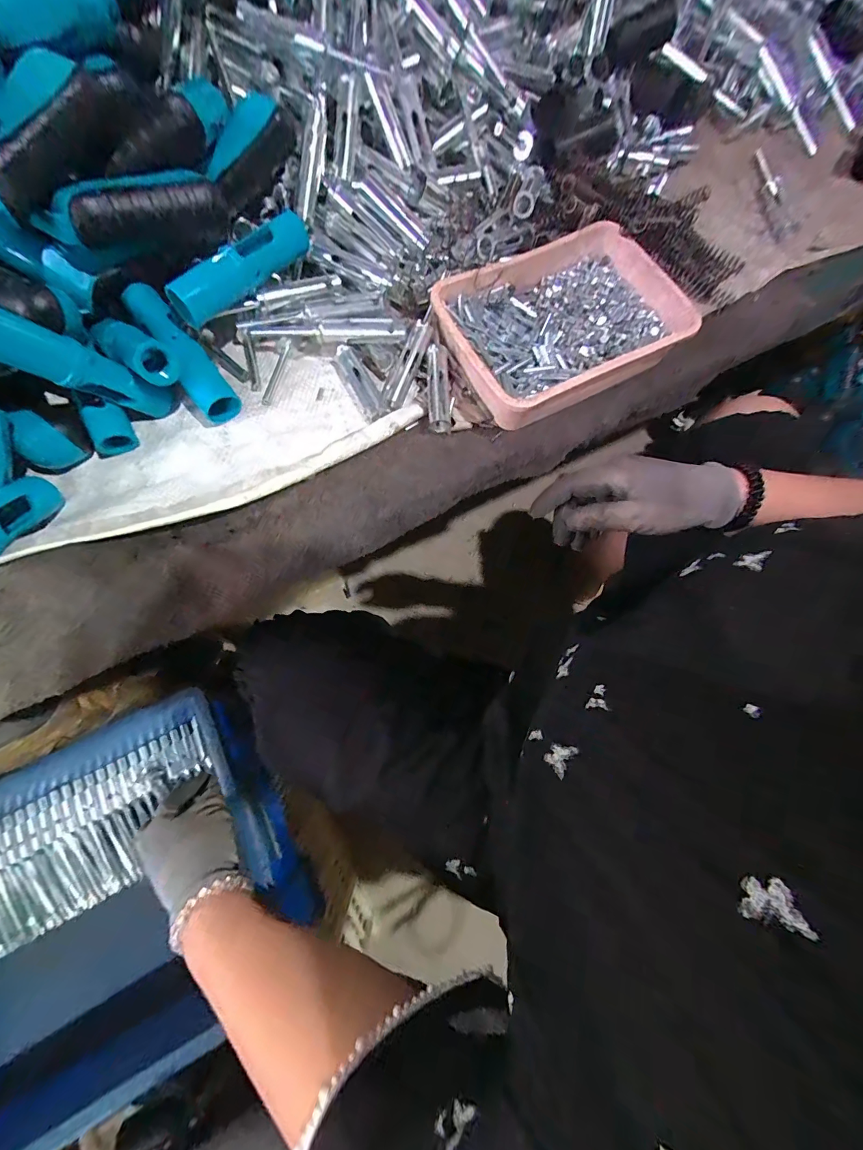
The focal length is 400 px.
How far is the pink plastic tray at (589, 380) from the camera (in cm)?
35.5
